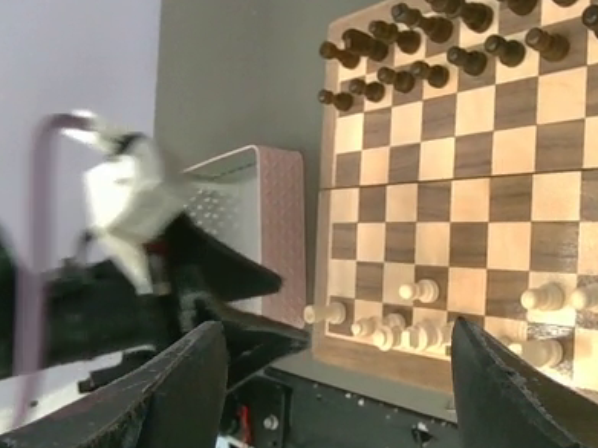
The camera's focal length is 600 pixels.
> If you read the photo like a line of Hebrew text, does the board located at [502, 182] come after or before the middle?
Before.
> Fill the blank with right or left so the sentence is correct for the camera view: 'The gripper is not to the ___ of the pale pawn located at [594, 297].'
Right.
